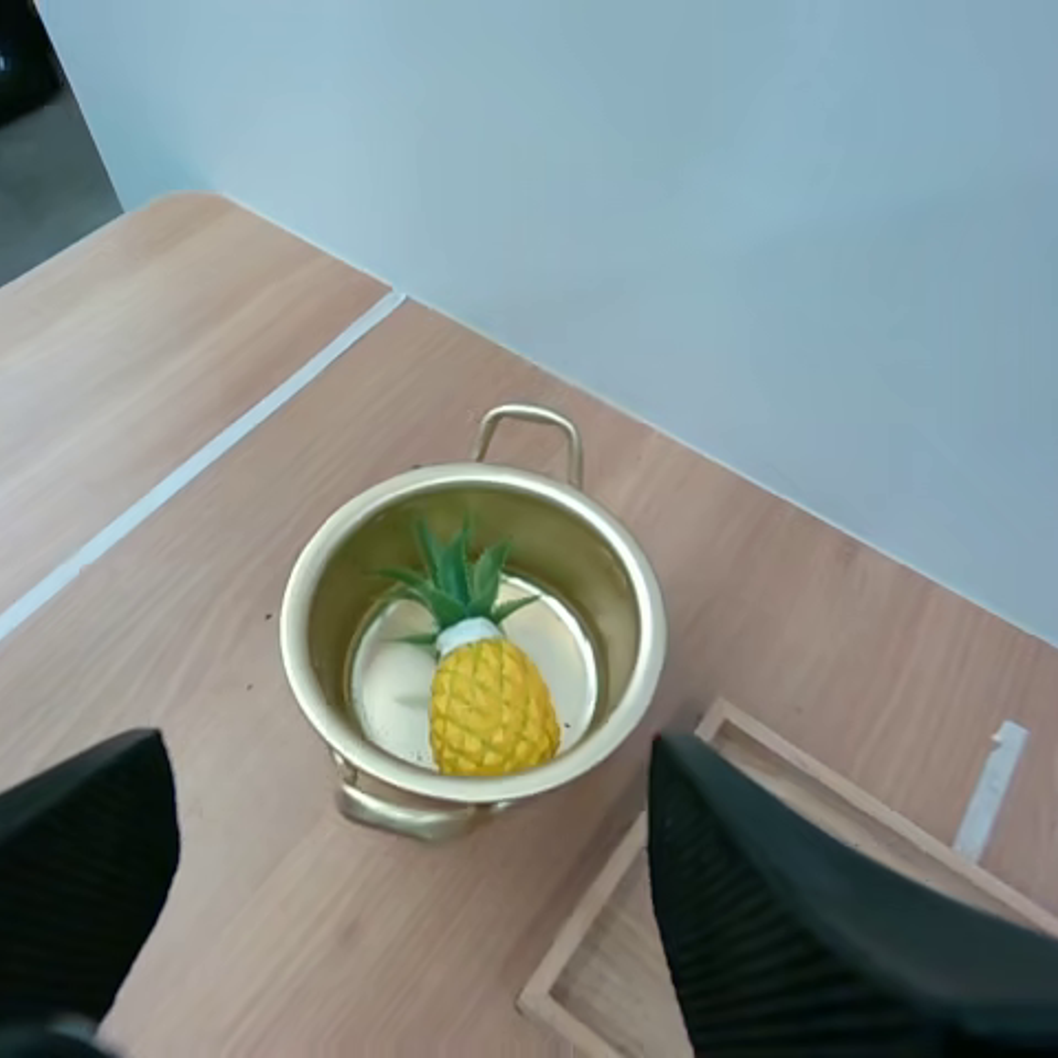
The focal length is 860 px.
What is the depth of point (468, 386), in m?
0.540
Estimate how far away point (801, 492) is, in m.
0.492
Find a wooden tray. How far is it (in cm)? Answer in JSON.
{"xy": [602, 990], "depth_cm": 34.3}
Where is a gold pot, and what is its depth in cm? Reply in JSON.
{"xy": [598, 629], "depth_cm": 42.4}
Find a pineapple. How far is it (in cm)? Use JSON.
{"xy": [490, 699], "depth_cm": 35.9}
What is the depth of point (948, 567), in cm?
46.1
